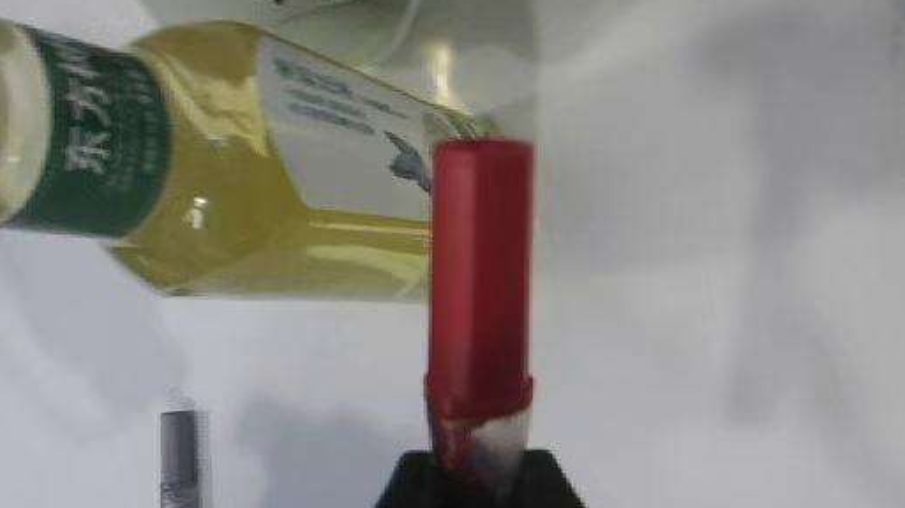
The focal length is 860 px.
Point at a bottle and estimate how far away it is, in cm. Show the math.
Position in the image: (235, 164)
Opposite edges: (182, 293), (206, 24)
Size in pixels = sqrt((206 - 182)^2 + (293 - 24)^2) = 270 px
Physical size: about 6.4 cm
Distance = focal length * physical size / size in pixels = 860 * 6.4 / 270 = 20.4 cm
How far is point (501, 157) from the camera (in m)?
0.098
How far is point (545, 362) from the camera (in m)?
0.299
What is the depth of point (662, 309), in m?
0.278
